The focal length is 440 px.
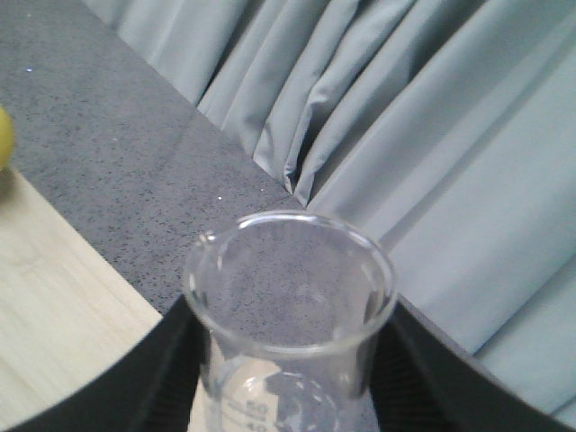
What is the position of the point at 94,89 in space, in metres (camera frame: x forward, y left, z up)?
(0.544, 0.240, 0.143)

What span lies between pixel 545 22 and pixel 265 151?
0.373m

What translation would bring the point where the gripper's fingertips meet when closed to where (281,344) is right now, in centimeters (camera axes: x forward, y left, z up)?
(1.3, 0.4, -0.9)

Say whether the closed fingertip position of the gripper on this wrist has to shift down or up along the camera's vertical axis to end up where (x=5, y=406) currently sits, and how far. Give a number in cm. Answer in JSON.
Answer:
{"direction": "down", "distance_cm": 7.0}

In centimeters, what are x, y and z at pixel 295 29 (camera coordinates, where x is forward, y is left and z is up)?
(56.8, -0.6, 22.7)

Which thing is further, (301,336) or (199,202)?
(199,202)

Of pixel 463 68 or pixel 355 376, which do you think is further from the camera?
pixel 463 68

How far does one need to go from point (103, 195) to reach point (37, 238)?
0.104 meters

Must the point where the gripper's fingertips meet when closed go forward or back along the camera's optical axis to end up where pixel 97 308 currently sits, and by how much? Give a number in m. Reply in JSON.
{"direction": "forward", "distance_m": 0.180}

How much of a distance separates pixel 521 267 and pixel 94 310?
0.459m

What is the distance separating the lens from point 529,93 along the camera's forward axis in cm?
51.7

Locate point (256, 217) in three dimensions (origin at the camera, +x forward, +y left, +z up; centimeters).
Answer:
(11.8, 0.9, -0.3)

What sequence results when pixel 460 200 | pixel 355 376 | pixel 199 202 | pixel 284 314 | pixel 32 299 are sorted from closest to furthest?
1. pixel 355 376
2. pixel 284 314
3. pixel 32 299
4. pixel 199 202
5. pixel 460 200

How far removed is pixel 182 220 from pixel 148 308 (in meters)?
0.143

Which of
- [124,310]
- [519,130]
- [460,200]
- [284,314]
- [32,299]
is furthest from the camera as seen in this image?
[460,200]

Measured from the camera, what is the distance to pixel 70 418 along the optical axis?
0.209ft

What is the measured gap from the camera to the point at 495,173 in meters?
0.542

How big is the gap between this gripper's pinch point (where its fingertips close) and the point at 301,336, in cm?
1.6

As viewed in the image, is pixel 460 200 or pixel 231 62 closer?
pixel 460 200

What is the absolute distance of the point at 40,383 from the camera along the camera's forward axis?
0.243 metres

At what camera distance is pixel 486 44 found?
0.485 m

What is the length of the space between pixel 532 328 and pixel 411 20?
1.294ft

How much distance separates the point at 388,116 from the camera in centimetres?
53.5

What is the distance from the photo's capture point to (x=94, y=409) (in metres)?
0.066

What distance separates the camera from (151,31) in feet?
2.247

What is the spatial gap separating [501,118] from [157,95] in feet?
1.486

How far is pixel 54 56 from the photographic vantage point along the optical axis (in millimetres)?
548
